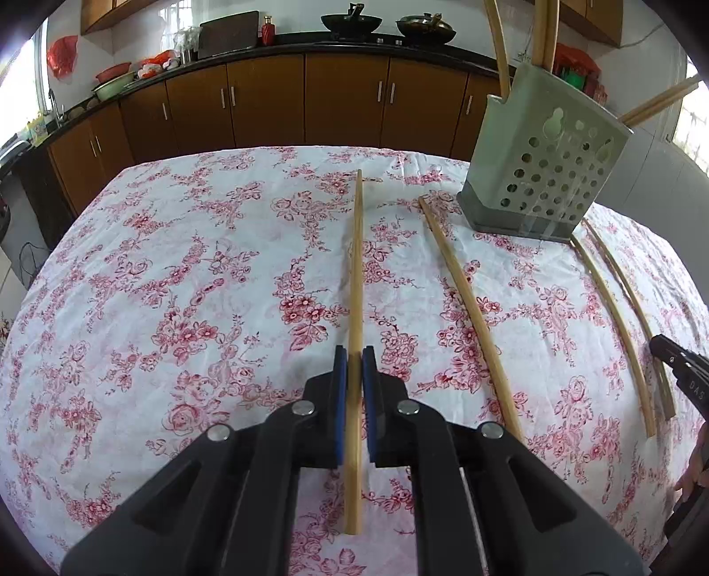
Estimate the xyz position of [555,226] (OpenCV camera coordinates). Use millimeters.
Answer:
(191, -59, 200)

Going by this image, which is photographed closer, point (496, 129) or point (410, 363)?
point (410, 363)

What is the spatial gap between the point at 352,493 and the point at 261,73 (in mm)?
1415

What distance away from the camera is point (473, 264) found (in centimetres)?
17.9

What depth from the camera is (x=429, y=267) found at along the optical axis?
174 millimetres

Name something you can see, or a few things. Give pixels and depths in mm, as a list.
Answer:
- pale green perforated holder (545, 177): 161 mm
- wooden chopstick (356, 266): 165 mm

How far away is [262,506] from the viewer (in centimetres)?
4.2

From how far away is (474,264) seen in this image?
0.18 metres

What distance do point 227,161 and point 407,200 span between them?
206mm

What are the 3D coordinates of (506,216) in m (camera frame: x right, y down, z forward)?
(0.127, -0.061, 0.195)

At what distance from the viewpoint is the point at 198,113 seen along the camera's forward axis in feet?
3.34

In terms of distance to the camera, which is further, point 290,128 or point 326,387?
point 290,128

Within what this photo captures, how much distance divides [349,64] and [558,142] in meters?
1.18

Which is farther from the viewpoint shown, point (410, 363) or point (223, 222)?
point (223, 222)

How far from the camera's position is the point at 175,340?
0.13 metres

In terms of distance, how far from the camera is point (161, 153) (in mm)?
1163

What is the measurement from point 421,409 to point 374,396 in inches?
0.65

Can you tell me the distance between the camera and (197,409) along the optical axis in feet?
0.35
